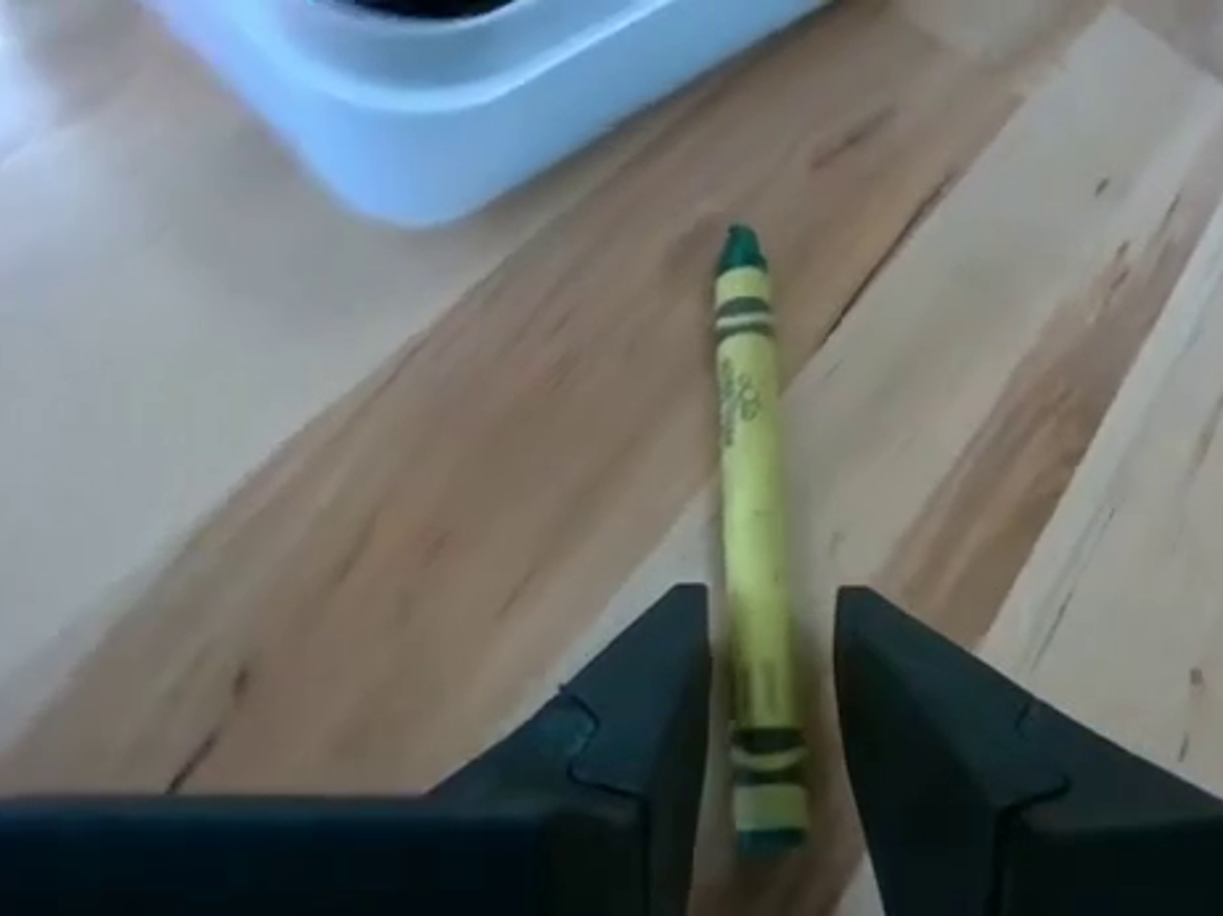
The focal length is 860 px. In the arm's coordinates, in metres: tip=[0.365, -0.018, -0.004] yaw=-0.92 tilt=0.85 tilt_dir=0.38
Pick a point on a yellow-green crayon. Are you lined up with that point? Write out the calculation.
Yellow-green crayon: at (753, 501)
Spot straight below the gripper: (779, 634)
Gap right in the picture ≈ -0.005 m
Gap up in the picture ≈ 0.014 m
Picture right, in the arm's axes = (cos(yaw), sin(yaw)) = (cos(-0.92), sin(-0.92)) = (0.606, -0.796)
Picture up, in the arm's axes = (-sin(yaw), cos(yaw)) = (0.796, 0.606)
Move = gap right × picture right + gap up × picture up = -0.005 × (0.606, -0.796) + 0.014 × (0.796, 0.606) = (0.008, 0.012) m
New position = tip + move = (0.365, -0.018) + (0.008, 0.012) = (0.373, -0.006) m
Distance to move = √(0.008² + 0.012²) = 0.014 m
Lined up (within 0.02 m)? 0.014 < 0.02, so yes
